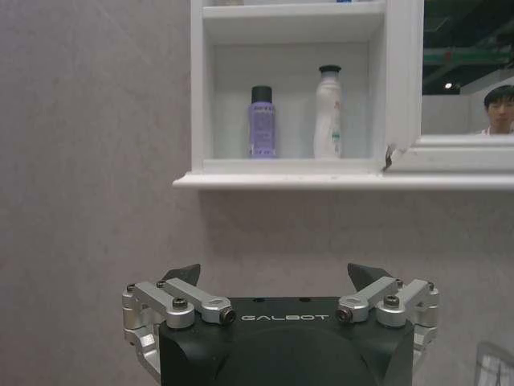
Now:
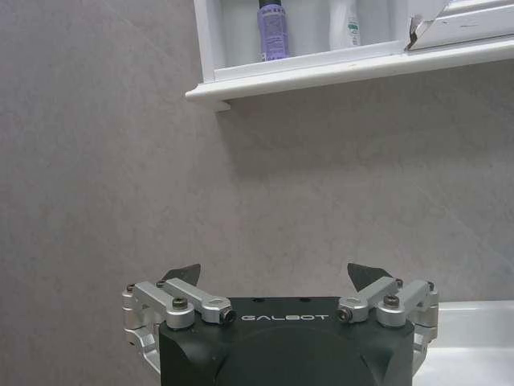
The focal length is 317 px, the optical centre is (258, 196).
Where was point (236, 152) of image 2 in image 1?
[213, 228]
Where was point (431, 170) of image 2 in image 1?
[394, 266]
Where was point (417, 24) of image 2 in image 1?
[392, 151]
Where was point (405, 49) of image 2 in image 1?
[381, 170]
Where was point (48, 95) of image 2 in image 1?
[23, 145]
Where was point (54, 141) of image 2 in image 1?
[22, 192]
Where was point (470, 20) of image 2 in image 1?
[437, 155]
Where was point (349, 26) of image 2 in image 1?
[333, 136]
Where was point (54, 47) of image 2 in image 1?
[38, 99]
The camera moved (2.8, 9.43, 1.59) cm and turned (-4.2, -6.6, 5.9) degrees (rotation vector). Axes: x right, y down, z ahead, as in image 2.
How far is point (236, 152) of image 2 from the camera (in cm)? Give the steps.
Same point in image 1: (213, 228)
Lens distortion: small
Without the rotation = (213, 228) rotated by (4.2, 6.6, -5.9) degrees = (252, 207)
Shift in y = 207 - 152 = 55 px
Pixels from centre = 207 - 196 = 11 px
Depth = (focal length * move down - pixels from centre * move ahead) / shift = (317 * 9.43 - 11 * 1.59) / 55 = (2989.31 - 17.49) / 55 = 2971.82 / 55 = 54.0 cm
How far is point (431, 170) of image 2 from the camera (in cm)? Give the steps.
Same point in image 1: (394, 266)
Lens distortion: small
Without the rotation = (394, 266) rotated by (4.2, 6.6, -5.9) degrees = (443, 229)
Shift in y = 229 - 170 = 59 px
Pixels from centre = 229 - 196 = 33 px
Depth = (focal length * move down - pixels from centre * move ahead) / shift = (317 * 9.43 - 33 * 1.59) / 59 = (2989.31 - 52.47) / 59 = 2936.84 / 59 = 49.8 cm
